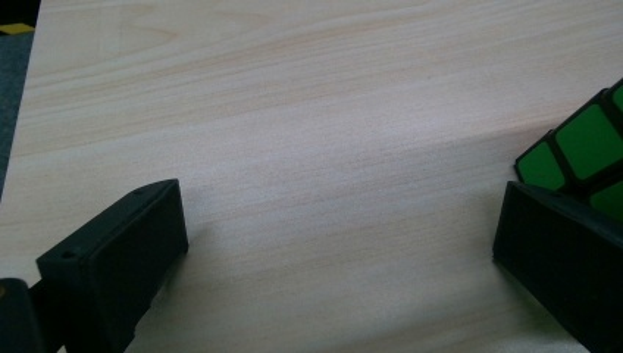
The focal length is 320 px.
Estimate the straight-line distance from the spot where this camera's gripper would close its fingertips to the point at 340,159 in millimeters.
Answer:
14

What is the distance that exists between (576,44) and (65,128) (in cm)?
20.9

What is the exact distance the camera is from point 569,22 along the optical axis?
14.1 cm

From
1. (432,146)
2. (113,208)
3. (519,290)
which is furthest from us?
(432,146)

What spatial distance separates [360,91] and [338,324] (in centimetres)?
8.3

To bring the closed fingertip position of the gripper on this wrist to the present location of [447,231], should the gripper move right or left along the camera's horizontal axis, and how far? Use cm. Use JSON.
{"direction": "right", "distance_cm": 3.3}

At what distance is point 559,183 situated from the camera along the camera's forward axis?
80 mm

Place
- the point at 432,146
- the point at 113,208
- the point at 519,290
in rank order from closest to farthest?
the point at 113,208
the point at 519,290
the point at 432,146

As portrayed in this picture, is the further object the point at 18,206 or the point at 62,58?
the point at 62,58

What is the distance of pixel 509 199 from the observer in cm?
8.1

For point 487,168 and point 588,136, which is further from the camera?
point 487,168

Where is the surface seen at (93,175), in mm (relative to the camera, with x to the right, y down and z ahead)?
(-75, 0, 109)

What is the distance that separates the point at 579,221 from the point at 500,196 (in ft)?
0.142

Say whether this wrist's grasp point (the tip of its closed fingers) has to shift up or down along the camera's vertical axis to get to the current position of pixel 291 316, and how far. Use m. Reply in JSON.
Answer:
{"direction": "down", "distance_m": 0.032}

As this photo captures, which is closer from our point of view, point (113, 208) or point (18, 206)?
point (113, 208)

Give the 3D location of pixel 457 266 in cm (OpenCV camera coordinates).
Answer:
(4.4, 2.7, 9.5)

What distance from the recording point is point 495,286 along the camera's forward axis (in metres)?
0.093

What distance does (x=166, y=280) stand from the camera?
0.094 m

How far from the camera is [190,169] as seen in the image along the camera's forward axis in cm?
11.0

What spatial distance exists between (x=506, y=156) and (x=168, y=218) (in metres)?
0.110

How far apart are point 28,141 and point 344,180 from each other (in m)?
0.115

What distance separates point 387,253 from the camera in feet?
0.318

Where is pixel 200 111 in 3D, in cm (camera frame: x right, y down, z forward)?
(-4.2, -2.5, 12.0)

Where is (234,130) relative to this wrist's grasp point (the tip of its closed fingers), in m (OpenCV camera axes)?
(-0.038, -0.024, 0.003)

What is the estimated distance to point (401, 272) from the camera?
94 millimetres

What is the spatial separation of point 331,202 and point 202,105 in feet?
0.205

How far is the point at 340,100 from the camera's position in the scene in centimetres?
12.2
